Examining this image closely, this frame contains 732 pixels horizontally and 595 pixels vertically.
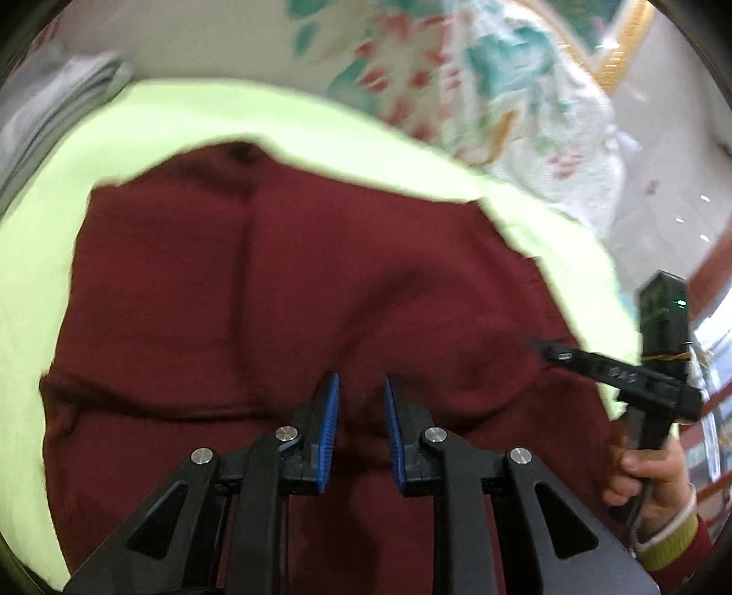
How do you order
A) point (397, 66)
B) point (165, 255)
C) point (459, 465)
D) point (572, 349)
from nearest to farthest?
point (459, 465), point (165, 255), point (572, 349), point (397, 66)

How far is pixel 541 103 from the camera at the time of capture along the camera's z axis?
1.235 ft

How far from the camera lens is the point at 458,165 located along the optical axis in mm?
423

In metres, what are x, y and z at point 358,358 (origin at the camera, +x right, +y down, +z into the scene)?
(-0.001, 0.025, 0.138)

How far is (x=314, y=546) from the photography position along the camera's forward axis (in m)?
0.091

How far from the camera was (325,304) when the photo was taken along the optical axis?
0.142 metres

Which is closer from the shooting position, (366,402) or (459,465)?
(459,465)

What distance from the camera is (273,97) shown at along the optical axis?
0.283 m

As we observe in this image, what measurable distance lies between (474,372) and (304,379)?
0.100 m

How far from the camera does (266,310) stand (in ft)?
0.428

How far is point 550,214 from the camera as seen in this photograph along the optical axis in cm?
52.5

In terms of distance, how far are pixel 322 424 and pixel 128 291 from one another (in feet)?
0.384

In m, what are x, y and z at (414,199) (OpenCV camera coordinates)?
(0.051, -0.103, 0.254)

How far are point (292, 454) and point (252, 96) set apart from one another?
0.387 metres

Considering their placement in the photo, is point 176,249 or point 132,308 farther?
point 176,249

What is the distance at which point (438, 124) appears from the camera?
0.373 m

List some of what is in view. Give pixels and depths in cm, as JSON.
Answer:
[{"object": "floral quilt", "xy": [458, 78], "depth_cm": 31.3}, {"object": "dark red knitted sweater", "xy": [284, 293], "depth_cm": 13.7}, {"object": "lime-green bed sheet", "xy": [206, 115], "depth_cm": 22.2}]

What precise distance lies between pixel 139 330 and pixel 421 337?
0.147 m
